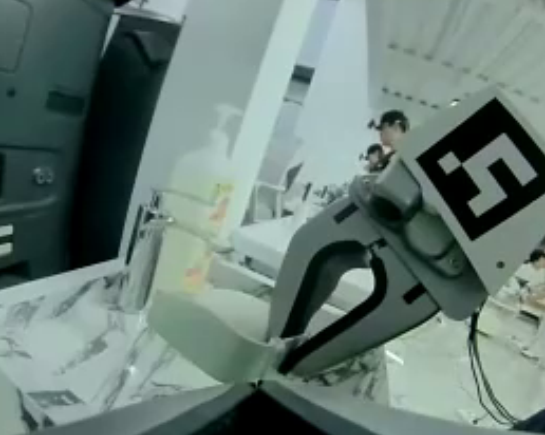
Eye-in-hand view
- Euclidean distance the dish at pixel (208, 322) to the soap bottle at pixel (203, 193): 30.7 cm.
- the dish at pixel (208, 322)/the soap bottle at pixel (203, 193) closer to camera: The dish.
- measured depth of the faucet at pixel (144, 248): 39.1 cm.
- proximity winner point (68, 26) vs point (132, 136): Point (68, 26).
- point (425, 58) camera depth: 351.8 cm.
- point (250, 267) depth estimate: 93.7 cm.
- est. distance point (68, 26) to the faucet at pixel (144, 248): 48.2 cm.
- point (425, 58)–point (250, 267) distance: 387.9 cm.
